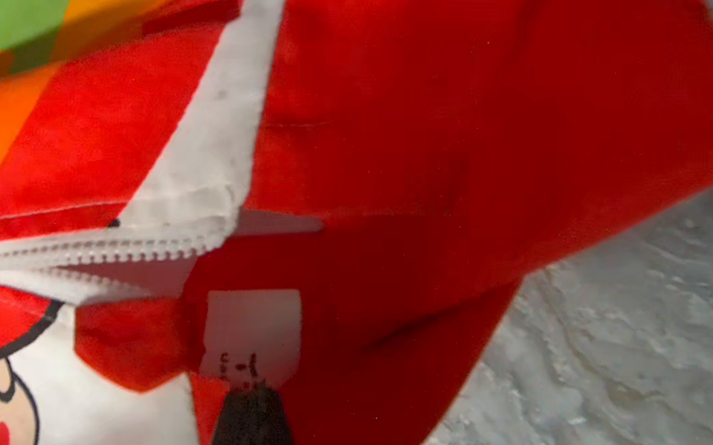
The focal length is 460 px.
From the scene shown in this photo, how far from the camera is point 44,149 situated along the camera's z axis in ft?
0.352

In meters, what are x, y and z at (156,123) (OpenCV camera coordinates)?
(-0.052, -0.024, 0.110)

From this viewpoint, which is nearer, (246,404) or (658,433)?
(246,404)

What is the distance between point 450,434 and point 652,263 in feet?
0.273

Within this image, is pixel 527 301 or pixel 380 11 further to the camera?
pixel 527 301

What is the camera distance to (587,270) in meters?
0.174

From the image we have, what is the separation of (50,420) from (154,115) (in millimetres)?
120

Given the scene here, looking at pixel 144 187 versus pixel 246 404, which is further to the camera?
pixel 144 187

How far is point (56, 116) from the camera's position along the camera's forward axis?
0.106 m

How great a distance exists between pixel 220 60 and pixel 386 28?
0.046 metres

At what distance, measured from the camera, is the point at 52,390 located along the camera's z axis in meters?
0.154

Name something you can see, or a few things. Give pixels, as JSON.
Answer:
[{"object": "white label", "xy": [251, 335]}, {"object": "red hood", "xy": [503, 43]}]

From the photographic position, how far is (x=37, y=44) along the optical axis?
125 millimetres

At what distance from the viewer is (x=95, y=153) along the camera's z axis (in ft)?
0.356

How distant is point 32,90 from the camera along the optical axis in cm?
10.5

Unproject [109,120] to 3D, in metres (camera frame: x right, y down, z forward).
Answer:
(-0.065, -0.025, 0.108)

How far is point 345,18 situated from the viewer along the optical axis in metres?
0.120
